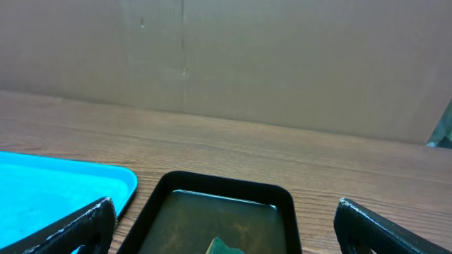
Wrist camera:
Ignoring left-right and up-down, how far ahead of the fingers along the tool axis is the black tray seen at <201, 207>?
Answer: 7.1 in along the approach axis.
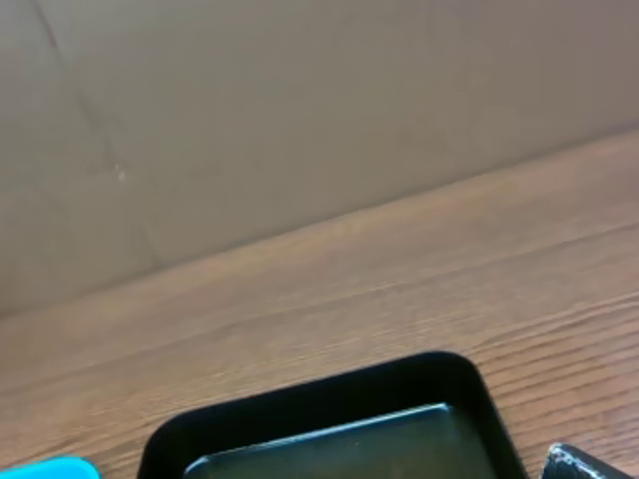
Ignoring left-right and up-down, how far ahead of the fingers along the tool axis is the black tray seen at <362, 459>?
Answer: 7.0 in along the approach axis.
